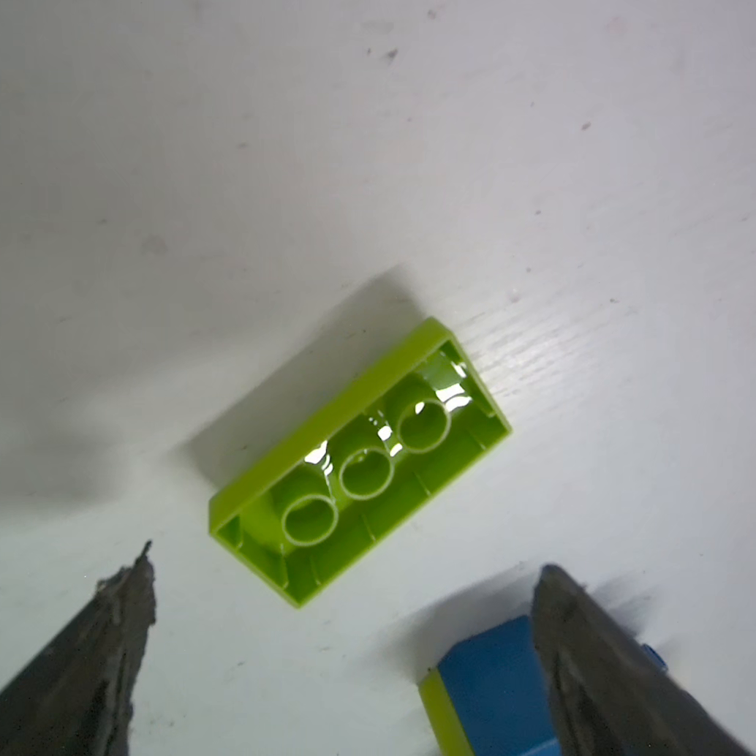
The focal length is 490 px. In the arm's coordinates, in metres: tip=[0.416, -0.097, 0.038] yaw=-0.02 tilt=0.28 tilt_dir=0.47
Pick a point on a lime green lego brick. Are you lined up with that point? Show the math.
Lime green lego brick: pixel (360, 464)
Where the gripper would land: (322, 519)
Offset right in the picture ≈ 0.011 m
Offset up in the picture ≈ 0.010 m
Picture right, in the arm's axes = (cos(yaw), sin(yaw)) = (cos(-0.02), sin(-0.02)) = (1.000, -0.020)
Picture up, in the arm's axes = (-sin(yaw), cos(yaw)) = (0.020, 1.000)
Move = offset right · picture right + offset up · picture up = 0.011 · (1.000, -0.020) + 0.010 · (0.020, 1.000) = (0.011, 0.010) m
Goal = tip + move = (0.416, -0.097) + (0.011, 0.010) = (0.427, -0.087) m
Length of the move = √(0.011² + 0.010²) = 0.015 m
Lined up (within 0.02 m)? 0.015 < 0.02, so yes
